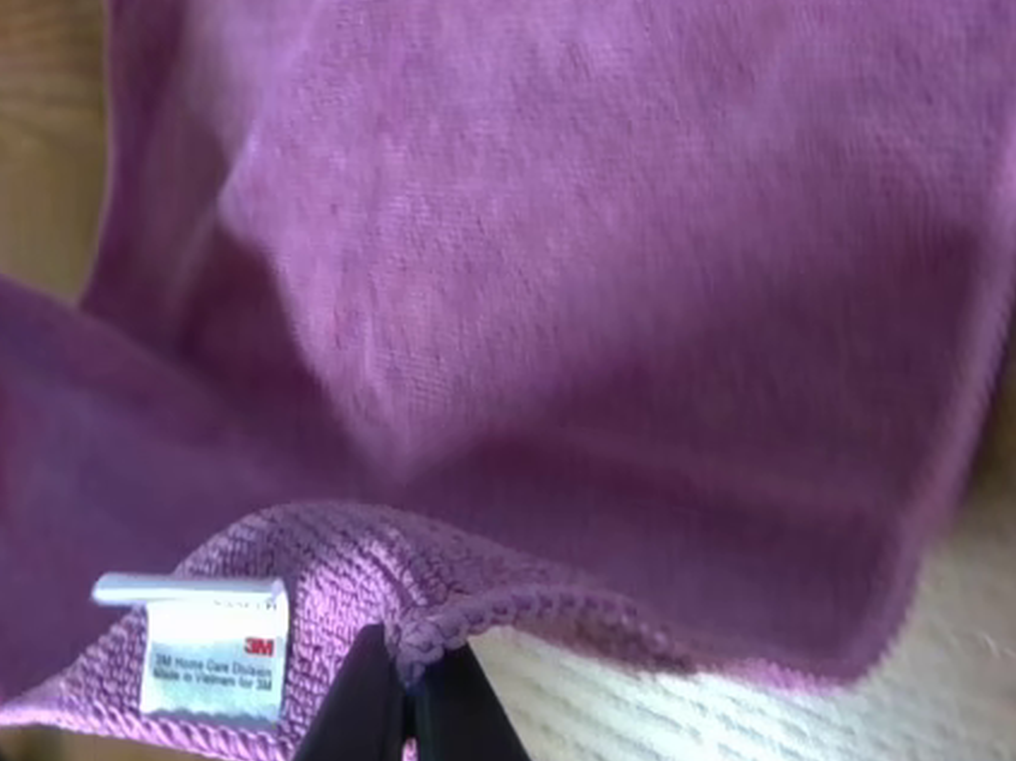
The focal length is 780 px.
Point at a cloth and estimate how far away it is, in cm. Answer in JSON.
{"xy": [527, 351], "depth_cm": 18.5}
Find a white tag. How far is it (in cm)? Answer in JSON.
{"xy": [217, 618], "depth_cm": 12.0}
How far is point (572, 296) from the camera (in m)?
0.175
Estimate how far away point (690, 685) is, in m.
0.161
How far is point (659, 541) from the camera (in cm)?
16.4
